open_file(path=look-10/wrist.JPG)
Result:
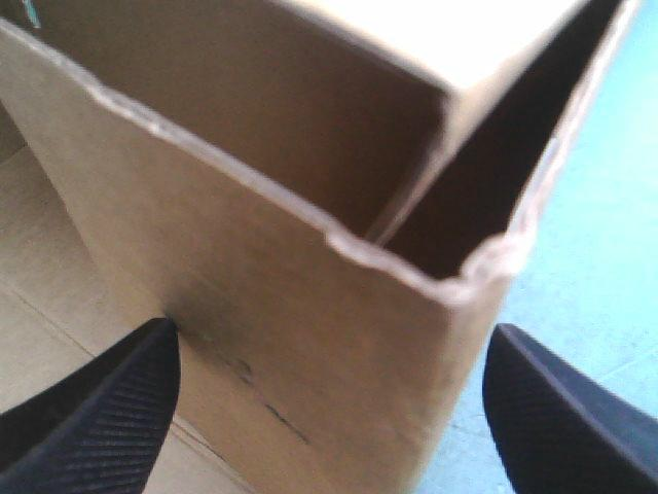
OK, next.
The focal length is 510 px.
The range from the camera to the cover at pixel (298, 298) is 78 millimetres.
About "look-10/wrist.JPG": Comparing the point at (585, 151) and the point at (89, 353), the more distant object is the point at (585, 151).
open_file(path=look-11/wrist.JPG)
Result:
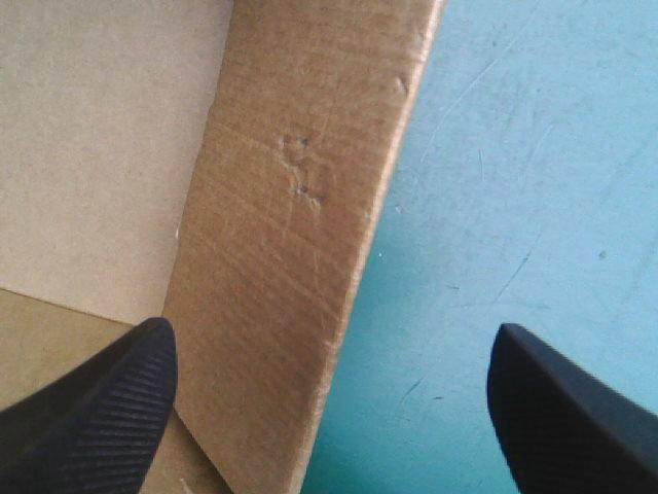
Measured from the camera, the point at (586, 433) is 81 millimetres away.
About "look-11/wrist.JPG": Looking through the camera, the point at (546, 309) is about 254 millimetres away.
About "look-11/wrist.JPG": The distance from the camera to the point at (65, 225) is 253 millimetres.
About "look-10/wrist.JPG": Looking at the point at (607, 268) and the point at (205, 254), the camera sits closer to the point at (205, 254).
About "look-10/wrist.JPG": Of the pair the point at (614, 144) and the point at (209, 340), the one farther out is the point at (614, 144).
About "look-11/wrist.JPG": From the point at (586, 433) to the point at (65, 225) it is 244 millimetres.
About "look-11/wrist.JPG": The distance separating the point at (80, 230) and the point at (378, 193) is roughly 183 millimetres.
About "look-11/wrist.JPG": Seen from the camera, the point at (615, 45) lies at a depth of 247 millimetres.
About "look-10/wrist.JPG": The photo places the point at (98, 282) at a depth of 258 millimetres.
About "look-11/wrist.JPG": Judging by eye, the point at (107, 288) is 256 millimetres from the camera.
